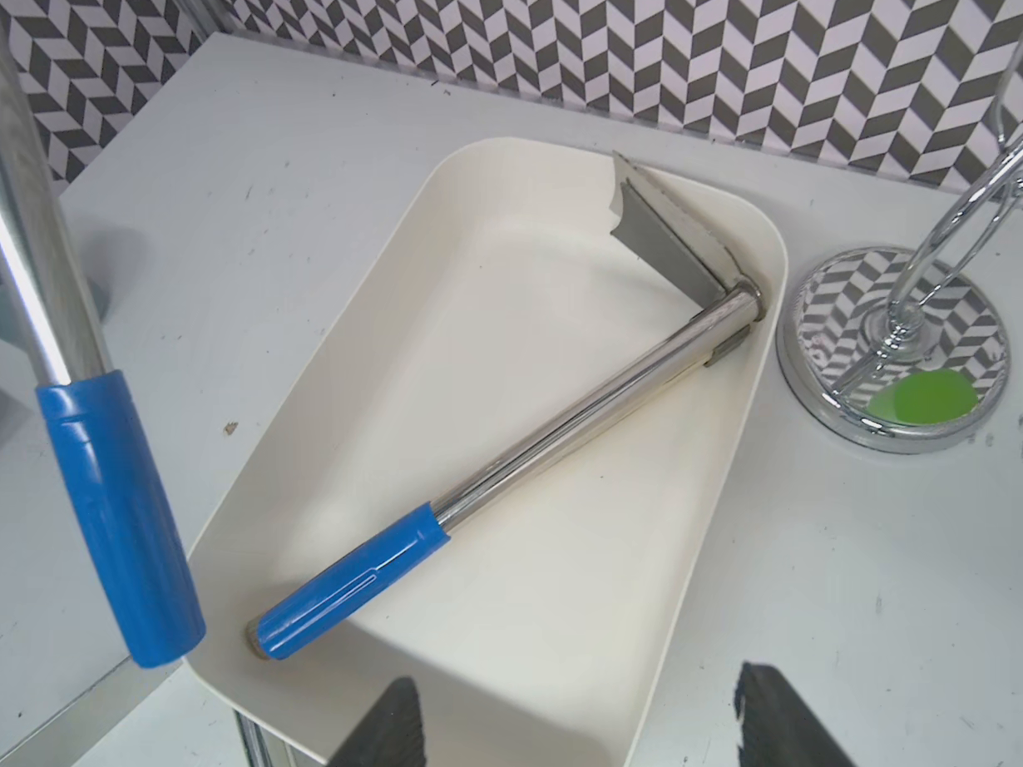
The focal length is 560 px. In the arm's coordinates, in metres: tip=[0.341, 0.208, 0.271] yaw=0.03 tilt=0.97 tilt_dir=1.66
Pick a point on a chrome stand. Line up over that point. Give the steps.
Chrome stand: pixel (885, 317)
Where the gripper would land: (575, 702)
Gap right in the picture ≈ 0.221 m
Gap up in the picture ≈ 0.218 m
Picture right, in the arm's axes = (cos(yaw), sin(yaw)) = (cos(0.03), sin(0.03)) = (1.000, 0.030)
Picture up, in the arm's axes = (-sin(yaw), cos(yaw)) = (-0.030, 1.000)
Move = gap right * picture right + gap up * picture up = 0.221 * (1.000, 0.030) + 0.218 * (-0.030, 1.000) = (0.214, 0.225) m
Target = tip + move = (0.341, 0.208) + (0.214, 0.225) = (0.555, 0.433) m
Length of the move = sqrt(0.214^2 + 0.225^2) = 0.311 m
Already lined up (within 0.02 m)? 0.311 >= 0.02, so no
